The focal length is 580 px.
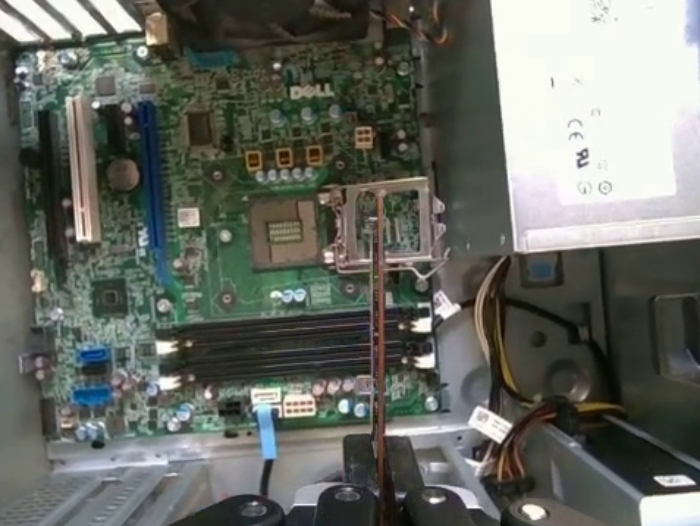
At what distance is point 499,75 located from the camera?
0.213 metres

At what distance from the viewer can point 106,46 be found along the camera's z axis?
0.354 meters

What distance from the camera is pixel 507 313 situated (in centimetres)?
36.2

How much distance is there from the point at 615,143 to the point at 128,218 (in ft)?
0.889

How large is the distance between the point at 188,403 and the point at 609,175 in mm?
264

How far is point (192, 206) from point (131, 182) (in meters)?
0.039

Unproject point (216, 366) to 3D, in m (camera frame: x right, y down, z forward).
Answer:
(-0.080, 0.062, 0.346)

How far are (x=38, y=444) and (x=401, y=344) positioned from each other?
0.748 feet

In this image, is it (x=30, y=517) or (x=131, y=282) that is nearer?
(x=30, y=517)

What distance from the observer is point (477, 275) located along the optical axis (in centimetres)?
36.2

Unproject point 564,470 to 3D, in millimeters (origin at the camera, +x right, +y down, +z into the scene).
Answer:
(105, 102, 284)

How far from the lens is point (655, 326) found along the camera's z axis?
8.40 inches

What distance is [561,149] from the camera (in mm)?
212

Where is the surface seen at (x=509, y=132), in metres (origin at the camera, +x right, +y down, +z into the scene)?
(0.058, -0.047, 0.213)

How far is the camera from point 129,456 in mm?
359

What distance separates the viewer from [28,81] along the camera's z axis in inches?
13.86

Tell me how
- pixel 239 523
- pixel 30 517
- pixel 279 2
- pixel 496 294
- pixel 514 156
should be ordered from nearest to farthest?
pixel 239 523
pixel 514 156
pixel 279 2
pixel 30 517
pixel 496 294

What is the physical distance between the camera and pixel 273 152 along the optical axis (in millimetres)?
353

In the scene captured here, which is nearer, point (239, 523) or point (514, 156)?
point (239, 523)

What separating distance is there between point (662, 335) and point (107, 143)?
309 mm

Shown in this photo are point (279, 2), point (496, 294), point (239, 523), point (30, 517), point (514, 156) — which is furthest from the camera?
point (496, 294)

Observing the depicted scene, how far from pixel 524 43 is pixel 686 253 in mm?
119

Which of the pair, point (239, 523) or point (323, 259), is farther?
point (323, 259)
